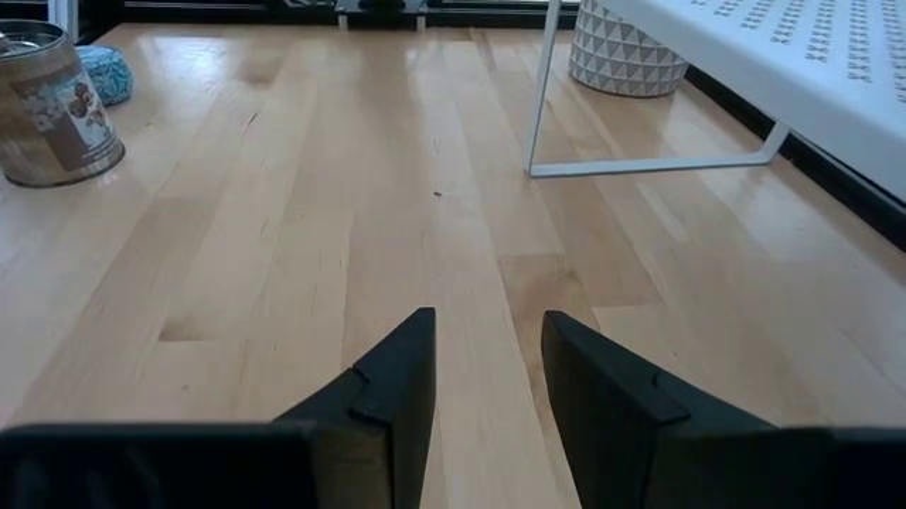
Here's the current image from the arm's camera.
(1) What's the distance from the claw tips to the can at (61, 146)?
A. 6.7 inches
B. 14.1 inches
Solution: B. 14.1 inches
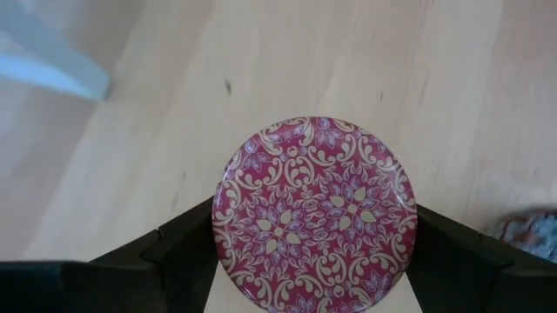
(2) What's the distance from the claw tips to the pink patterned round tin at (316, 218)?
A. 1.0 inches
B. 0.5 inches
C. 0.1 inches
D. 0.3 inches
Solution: A. 1.0 inches
